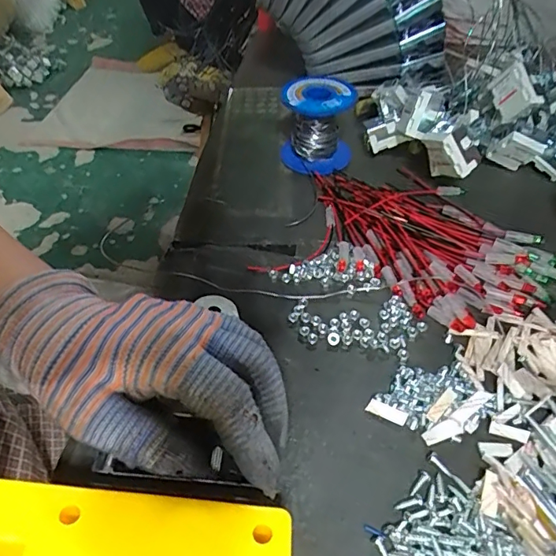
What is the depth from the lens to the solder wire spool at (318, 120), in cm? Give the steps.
Edges: (318, 76), (319, 174)
Physical size across the line of sight ~ 8.5 cm
Size in pixels = sqrt((319 - 318)**2 + (174 - 76)**2) = 98 px
Focal length ~ 490 px
Depth = focal length * physical size / size in pixels = 490 * 8.5 / 98 = 42.5 cm
